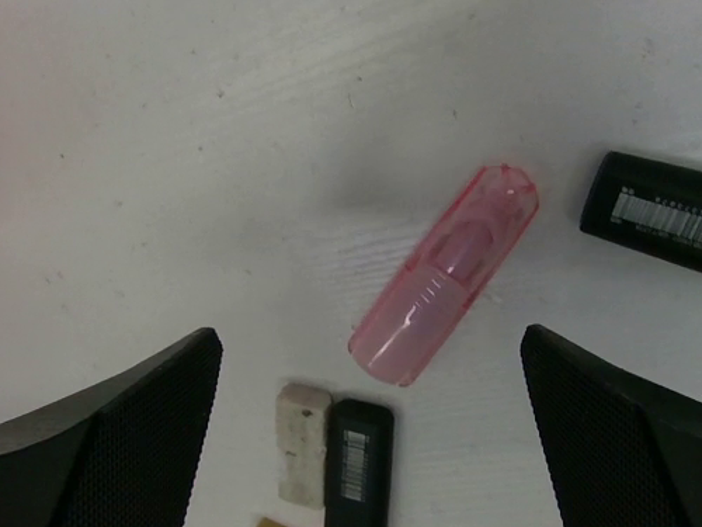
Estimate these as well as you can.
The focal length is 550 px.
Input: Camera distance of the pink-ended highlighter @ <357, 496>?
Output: 0.216 m
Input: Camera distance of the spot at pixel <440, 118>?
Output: 0.161 m
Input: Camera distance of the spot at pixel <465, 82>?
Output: 0.155 m
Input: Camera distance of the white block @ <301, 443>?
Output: 0.218 m
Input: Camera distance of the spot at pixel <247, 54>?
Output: 0.173 m
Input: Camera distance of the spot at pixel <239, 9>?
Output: 0.168 m
